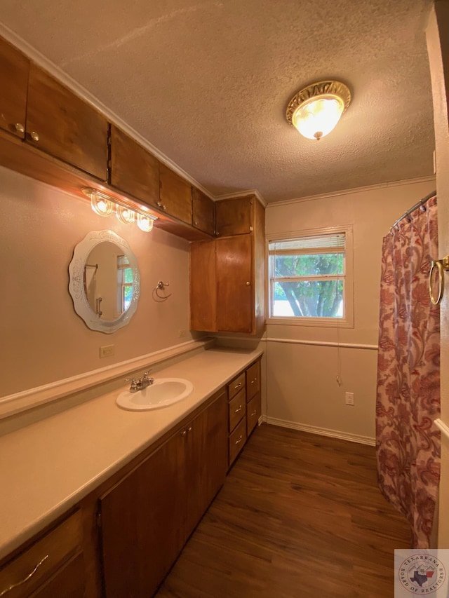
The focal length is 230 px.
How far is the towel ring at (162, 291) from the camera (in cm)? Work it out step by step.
Endpoints: (161, 281), (161, 302)
Actual size ~ 19.2 cm
Size in pixels = 302 - 281 = 21 px
Depth = focal length * actual size / size in pixels = 230 * 19.2 / 21 = 210.3 cm
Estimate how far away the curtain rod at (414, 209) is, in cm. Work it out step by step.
Endpoints: (391, 227), (436, 192)
Actual size ~ 30.6 cm
Size in pixels = sqrt((436 - 391)**2 + (227 - 192)**2) = 57 px
Depth = focal length * actual size / size in pixels = 230 * 30.6 / 57 = 123.5 cm
